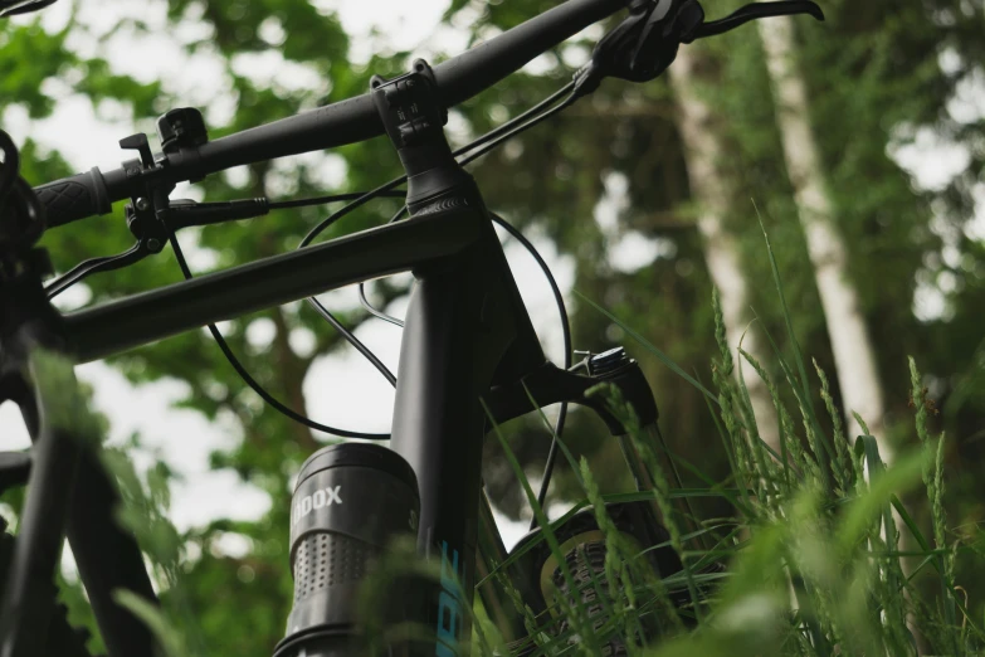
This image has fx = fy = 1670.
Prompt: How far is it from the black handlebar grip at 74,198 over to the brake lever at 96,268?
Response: 0.3 ft.

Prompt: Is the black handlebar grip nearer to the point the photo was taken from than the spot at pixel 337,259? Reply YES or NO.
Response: NO.

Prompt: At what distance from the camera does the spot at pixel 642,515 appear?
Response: 5.2 ft.

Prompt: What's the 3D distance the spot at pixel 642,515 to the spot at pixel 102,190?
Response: 1.9 ft.

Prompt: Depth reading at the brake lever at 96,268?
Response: 4.8 ft.

